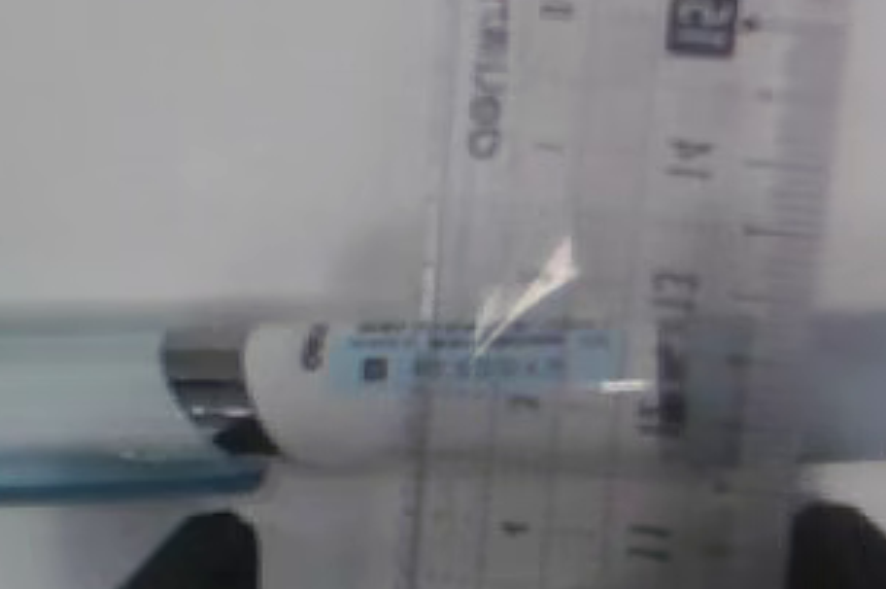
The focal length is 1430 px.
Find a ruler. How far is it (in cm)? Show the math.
Pixel: (645, 71)
Opposite edges: (421, 432), (798, 467)
Apparent size = √((798 − 421)² + (467 − 432)²) = 379 px
True size ≈ 3.1 cm
Distance from the camera = focal length × true size ÷ apparent size = 1430 × 3.1 ÷ 379 = 11.7 cm
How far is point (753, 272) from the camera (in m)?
0.118
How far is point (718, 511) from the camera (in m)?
0.114
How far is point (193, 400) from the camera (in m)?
0.118
